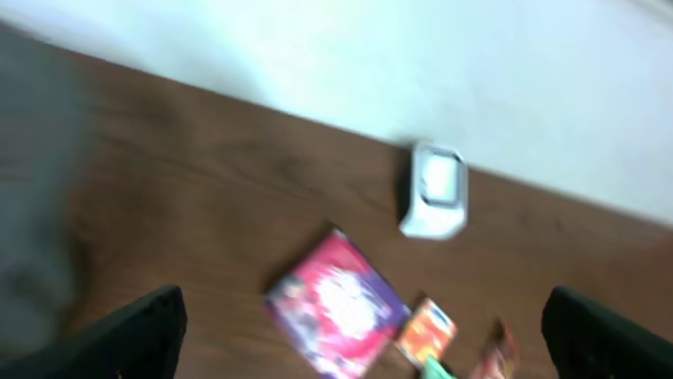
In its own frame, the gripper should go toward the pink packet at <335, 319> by 2.9 centimetres to the left and 24.6 centimetres down.
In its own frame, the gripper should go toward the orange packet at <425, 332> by 8.1 centimetres to the right and 31.8 centimetres down.
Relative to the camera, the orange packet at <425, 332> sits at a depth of 47.2 centimetres.
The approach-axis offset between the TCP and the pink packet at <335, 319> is 22.1 centimetres.
